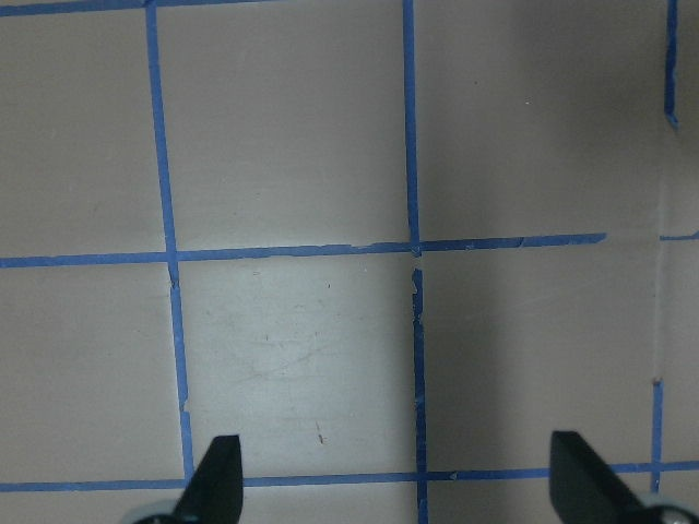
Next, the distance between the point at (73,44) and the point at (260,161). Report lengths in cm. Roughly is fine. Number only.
21
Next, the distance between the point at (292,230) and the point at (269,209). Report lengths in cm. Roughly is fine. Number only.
3
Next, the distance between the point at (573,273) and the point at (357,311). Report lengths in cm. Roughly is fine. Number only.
22
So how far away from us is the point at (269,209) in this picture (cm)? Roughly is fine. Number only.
49
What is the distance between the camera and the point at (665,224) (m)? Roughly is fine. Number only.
0.49
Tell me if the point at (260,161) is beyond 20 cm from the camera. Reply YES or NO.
YES
